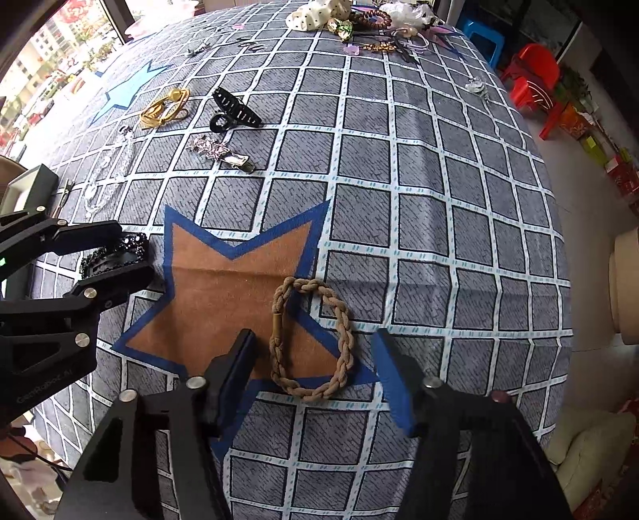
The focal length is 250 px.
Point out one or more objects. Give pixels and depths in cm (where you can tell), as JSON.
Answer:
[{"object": "blue stool", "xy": [481, 34]}, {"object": "window", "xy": [48, 64]}, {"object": "grey checked cloth", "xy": [439, 199], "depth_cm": 13.9}]

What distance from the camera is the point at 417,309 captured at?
0.126 m

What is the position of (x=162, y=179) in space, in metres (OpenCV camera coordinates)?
(-0.110, -0.068, 0.146)

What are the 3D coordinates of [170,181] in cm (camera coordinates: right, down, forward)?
(-10.0, -6.5, 14.4)

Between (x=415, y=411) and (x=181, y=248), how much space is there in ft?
0.477

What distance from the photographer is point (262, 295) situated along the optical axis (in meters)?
0.128

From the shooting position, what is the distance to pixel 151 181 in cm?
14.6

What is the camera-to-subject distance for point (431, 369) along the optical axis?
118 mm

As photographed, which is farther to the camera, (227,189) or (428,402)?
(227,189)

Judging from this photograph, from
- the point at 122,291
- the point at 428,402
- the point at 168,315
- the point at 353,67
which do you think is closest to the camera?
the point at 428,402

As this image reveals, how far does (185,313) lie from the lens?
126mm

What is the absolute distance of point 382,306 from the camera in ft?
0.415

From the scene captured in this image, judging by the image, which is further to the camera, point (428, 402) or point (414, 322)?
point (414, 322)

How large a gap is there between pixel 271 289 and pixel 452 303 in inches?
4.06

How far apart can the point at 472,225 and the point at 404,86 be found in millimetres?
141

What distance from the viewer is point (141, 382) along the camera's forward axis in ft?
0.384

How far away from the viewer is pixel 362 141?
0.149 meters

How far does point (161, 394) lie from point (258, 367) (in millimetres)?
59
